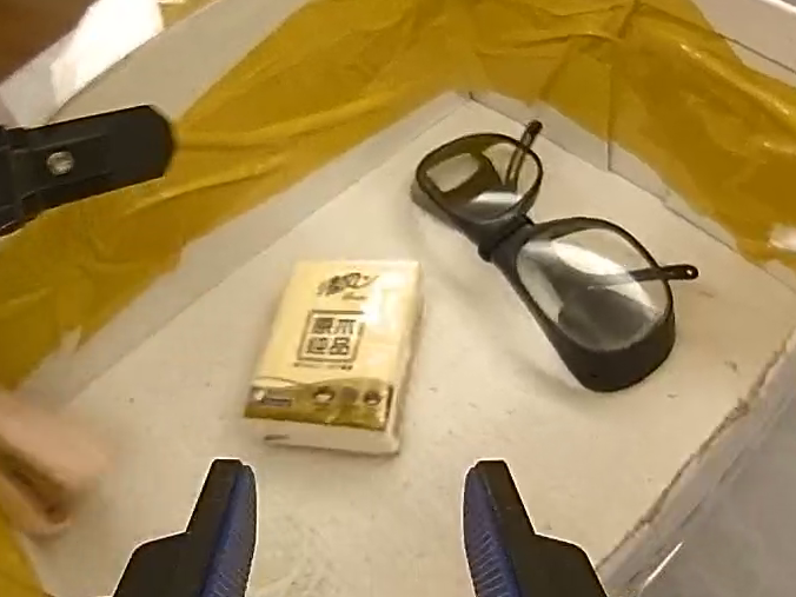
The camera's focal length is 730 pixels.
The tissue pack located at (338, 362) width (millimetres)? Close to 56 millimetres.
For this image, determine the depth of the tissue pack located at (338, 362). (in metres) About 0.257 metres from the camera.
